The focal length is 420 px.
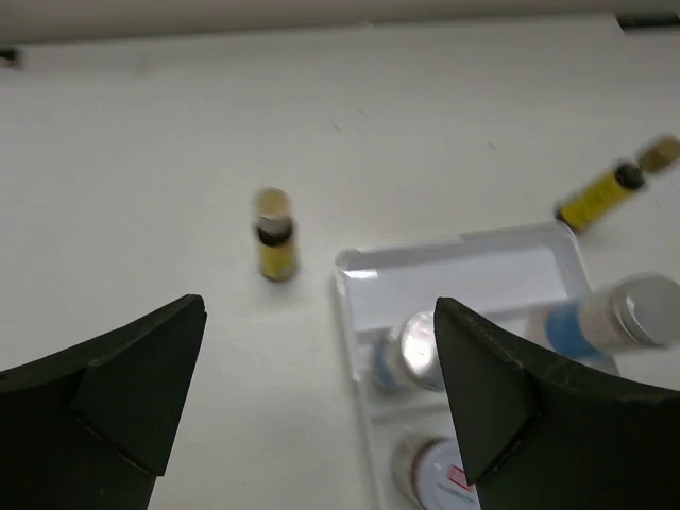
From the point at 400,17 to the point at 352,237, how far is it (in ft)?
1.15

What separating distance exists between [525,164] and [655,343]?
0.31 metres

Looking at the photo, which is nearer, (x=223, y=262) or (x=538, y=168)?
(x=223, y=262)

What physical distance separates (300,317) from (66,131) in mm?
376

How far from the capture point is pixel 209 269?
0.47 m

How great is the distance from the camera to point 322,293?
0.47 metres

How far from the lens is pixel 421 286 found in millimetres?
473

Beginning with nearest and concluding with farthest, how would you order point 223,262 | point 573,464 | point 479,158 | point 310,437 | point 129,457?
point 573,464, point 129,457, point 310,437, point 223,262, point 479,158

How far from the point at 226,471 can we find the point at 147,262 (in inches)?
9.22

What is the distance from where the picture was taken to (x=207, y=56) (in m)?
0.57

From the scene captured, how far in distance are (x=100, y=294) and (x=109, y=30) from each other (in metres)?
0.38

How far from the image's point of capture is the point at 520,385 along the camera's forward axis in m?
0.08

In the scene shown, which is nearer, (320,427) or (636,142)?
(320,427)

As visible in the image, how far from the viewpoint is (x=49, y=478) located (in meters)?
0.07

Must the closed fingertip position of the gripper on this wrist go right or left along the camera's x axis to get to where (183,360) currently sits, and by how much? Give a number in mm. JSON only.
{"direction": "left", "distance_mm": 42}

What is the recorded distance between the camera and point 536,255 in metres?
0.50

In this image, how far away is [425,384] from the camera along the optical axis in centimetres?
29.2

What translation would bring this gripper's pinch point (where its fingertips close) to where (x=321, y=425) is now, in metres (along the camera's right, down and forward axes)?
(-0.005, 0.150, 0.268)

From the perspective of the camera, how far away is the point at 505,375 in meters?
0.09

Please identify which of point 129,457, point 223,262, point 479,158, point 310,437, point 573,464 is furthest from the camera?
point 479,158

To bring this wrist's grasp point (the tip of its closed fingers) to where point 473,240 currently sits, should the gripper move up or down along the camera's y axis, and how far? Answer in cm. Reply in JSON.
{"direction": "up", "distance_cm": 3.9}

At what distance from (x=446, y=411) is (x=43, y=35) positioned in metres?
0.70

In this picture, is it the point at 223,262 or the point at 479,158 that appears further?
the point at 479,158

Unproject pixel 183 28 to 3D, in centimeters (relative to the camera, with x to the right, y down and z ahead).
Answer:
(-20.8, -32.2, 57.7)

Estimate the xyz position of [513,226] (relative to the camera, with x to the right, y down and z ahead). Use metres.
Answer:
(0.226, -0.040, 0.518)

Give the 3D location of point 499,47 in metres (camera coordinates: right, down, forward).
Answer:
(0.255, -0.321, 0.627)

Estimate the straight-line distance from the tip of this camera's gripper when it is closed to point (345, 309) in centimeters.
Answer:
31.1
